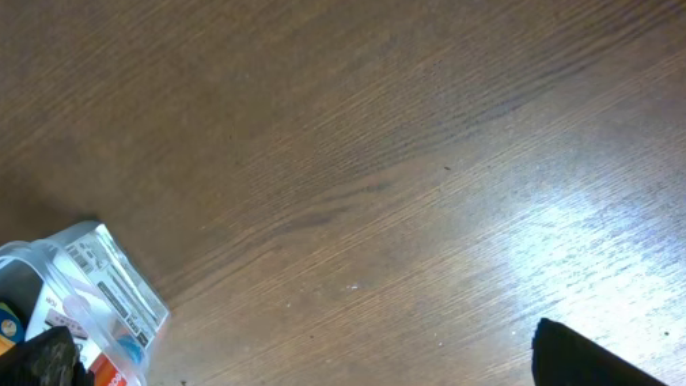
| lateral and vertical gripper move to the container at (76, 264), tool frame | 0.144 meters left, 0.098 meters down |
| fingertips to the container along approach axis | 0.176 meters |
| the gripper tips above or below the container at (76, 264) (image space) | below |
